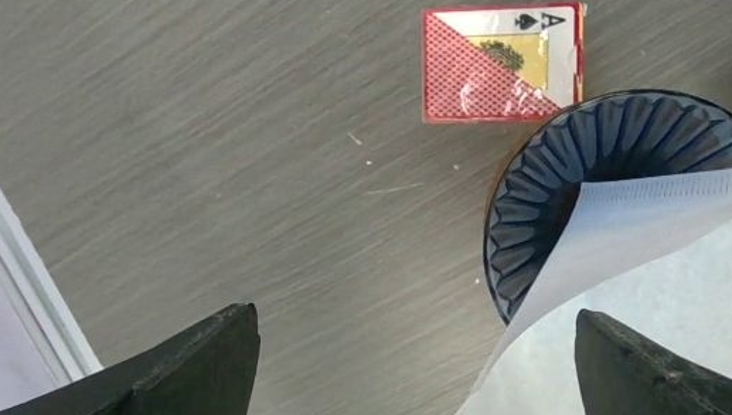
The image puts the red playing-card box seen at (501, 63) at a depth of 0.352 meters.
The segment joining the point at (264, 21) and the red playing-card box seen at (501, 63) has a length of 0.156 meters.
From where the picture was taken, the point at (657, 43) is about 0.349 meters away.
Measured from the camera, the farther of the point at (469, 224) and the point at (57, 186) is the point at (57, 186).
